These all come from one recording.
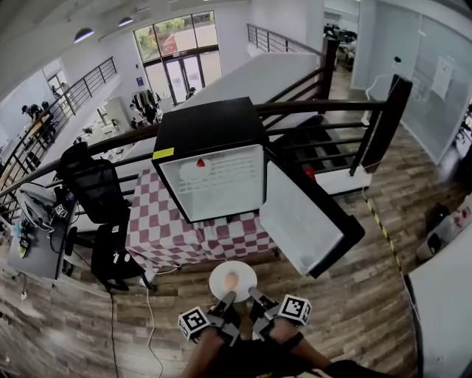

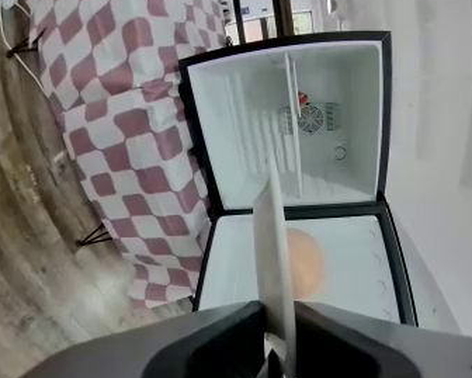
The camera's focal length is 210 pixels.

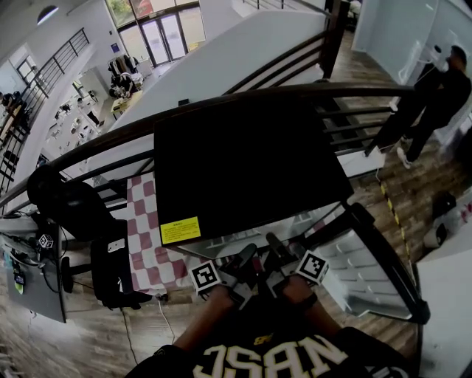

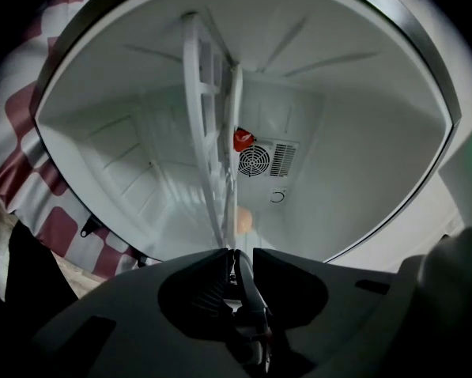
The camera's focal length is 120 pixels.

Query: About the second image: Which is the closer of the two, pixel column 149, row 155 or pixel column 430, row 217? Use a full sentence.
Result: Of pixel column 149, row 155 and pixel column 430, row 217, the shallower in depth is pixel column 149, row 155.
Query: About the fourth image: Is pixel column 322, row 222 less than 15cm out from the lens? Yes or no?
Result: No.
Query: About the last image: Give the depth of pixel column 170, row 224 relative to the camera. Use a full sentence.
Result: The estimated depth of pixel column 170, row 224 from the camera is 33cm.
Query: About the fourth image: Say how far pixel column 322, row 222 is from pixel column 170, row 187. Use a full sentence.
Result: distance from pixel column 322, row 222 to pixel column 170, row 187 is roughly 40cm
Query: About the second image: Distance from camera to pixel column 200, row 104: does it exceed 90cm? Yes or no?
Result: No.
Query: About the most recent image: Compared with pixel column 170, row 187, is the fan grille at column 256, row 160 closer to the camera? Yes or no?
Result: Yes.
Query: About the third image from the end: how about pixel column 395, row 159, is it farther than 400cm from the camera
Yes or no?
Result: No.
